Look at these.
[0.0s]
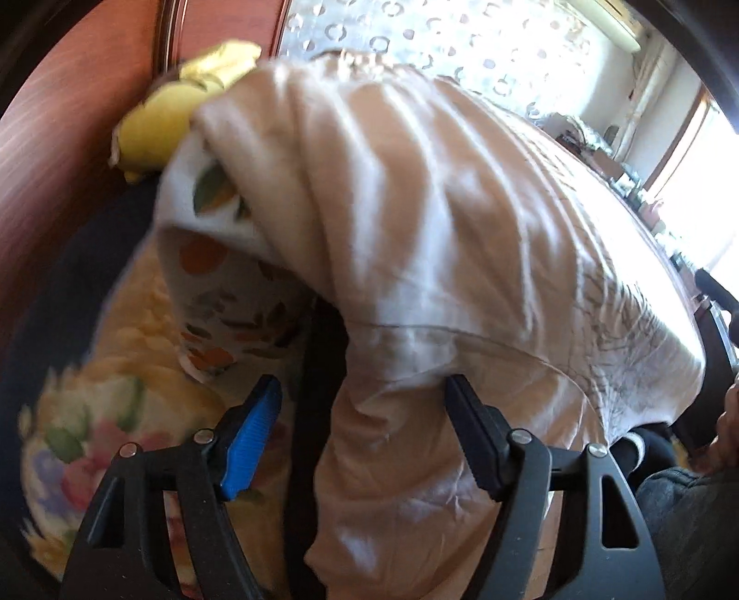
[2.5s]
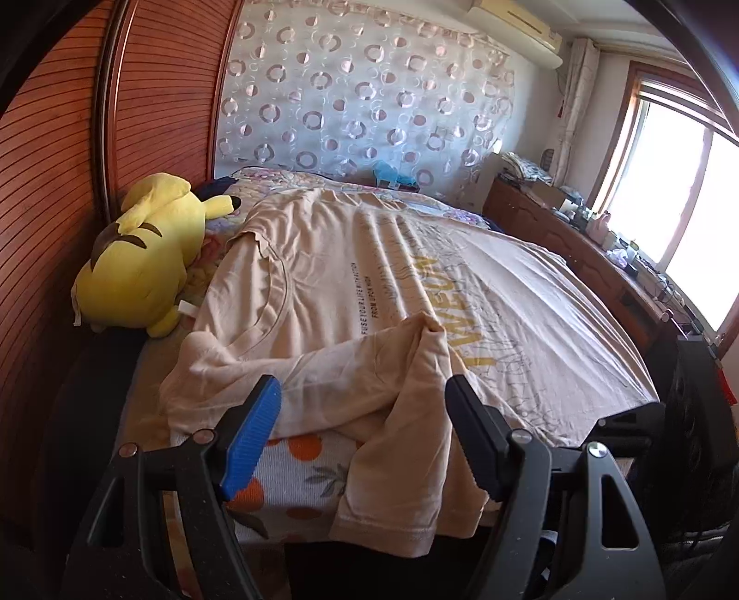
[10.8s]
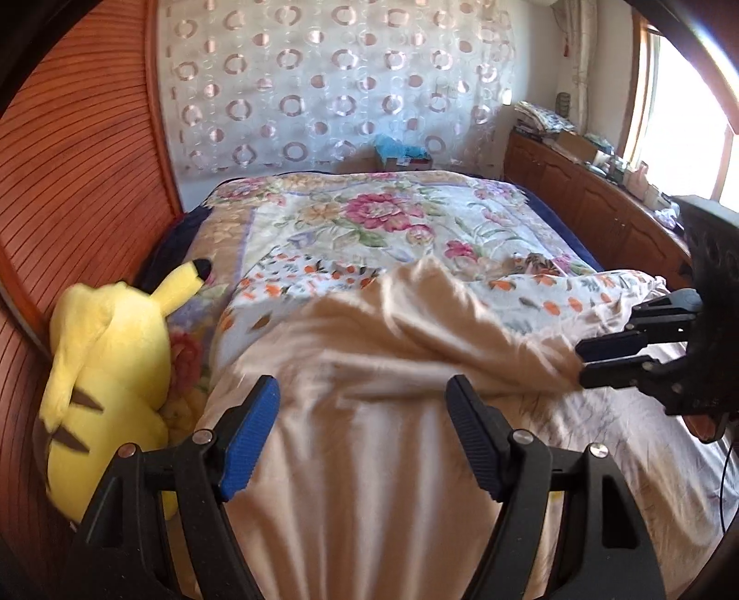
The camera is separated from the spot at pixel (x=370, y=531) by 10.9 cm.
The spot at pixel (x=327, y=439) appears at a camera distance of 14.1 cm.
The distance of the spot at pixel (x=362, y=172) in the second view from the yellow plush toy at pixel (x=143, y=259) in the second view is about 190.0 cm.
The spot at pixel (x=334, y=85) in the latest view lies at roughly 127.8 cm from the camera.
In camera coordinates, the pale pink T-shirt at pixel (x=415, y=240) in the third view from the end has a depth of 7.8 cm.
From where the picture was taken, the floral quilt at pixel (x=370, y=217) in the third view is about 84.2 cm away.
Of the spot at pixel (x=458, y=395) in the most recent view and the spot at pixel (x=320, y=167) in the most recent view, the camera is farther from the spot at pixel (x=320, y=167) in the most recent view.
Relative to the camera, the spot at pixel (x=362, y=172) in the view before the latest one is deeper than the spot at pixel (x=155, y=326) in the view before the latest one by 155.2 cm.
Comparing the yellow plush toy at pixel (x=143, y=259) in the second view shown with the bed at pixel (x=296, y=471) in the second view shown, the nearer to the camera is the bed.
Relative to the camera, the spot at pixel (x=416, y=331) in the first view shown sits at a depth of 8.6 cm.
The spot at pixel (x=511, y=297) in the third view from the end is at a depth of 9.3 cm.
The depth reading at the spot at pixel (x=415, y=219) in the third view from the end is 7.8 cm.
